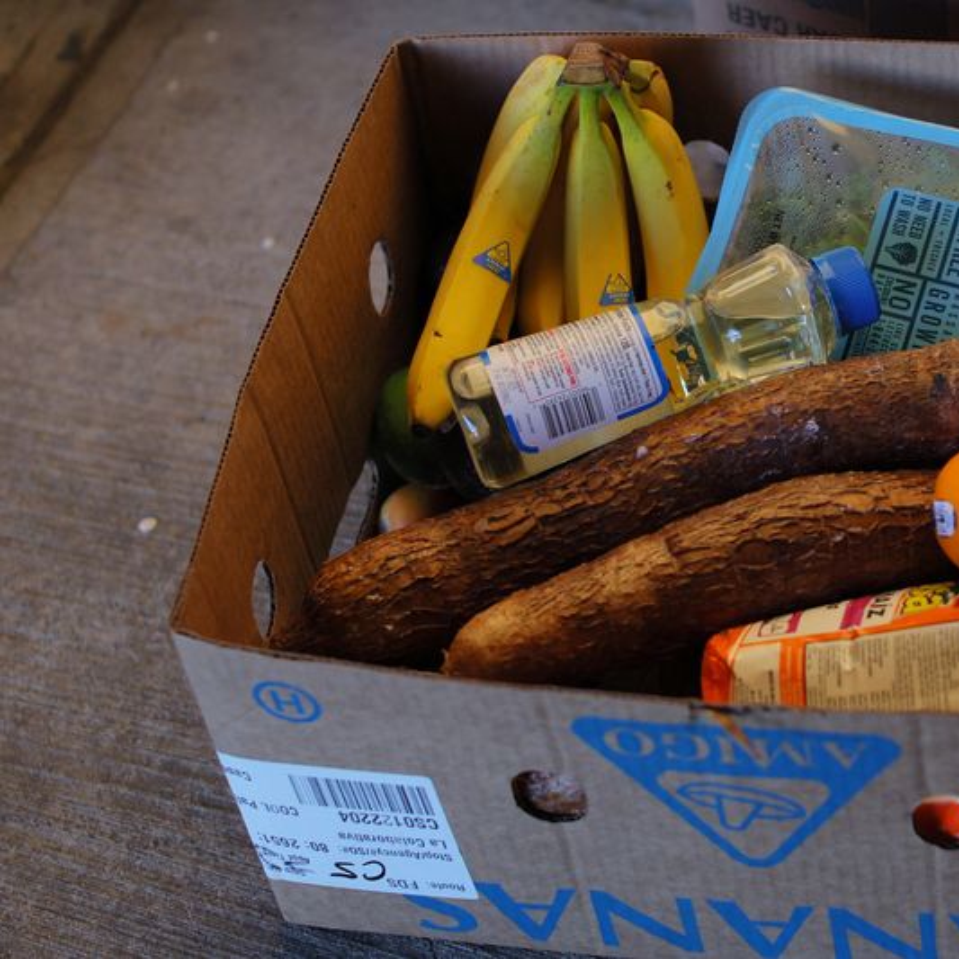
Measure longest side of the cooking oil bottle. (Unit: centimetres) Digits only.
19.6
Please report the distance between the lens and the bunch of bananas. (Unit: centimetres) Digits only.
117.2
How far away from the viewer does the plastic clamshell container sit in centimetres? Digits only.
114.0
Does the yellow banana at (484, 258) measure less than 4.8 centimetres from side to side? True or false?
True
How far does the cooking oil bottle lie from the point of view of this shot in centimetres? Digits only.
104.1
